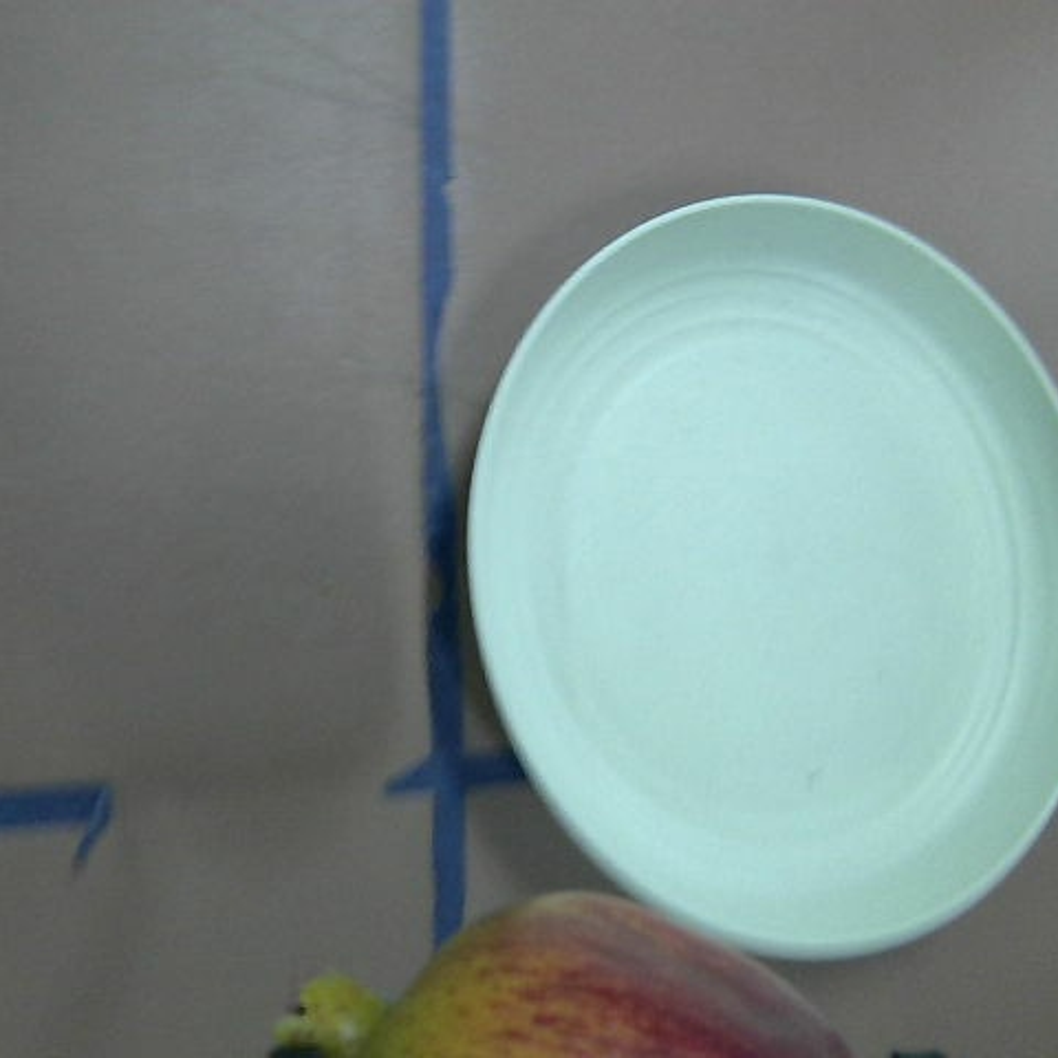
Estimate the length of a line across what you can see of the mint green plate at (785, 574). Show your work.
True size: about 23.0 cm
Edges: (787, 197), (787, 957)
Size in the image = 957 - 197 = 760 px
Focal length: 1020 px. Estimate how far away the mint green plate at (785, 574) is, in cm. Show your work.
Distance = focal length * true size / size in the image = 1020 * 23.0 / 760 = 30.9 cm
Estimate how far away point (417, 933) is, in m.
0.283
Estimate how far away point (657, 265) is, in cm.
31.3
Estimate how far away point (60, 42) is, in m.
0.289
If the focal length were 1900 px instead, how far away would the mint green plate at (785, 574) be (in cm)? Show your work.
Distance = focal length * true size / size in the image = 1900 * 23.0 / 760 = 57.5 cm
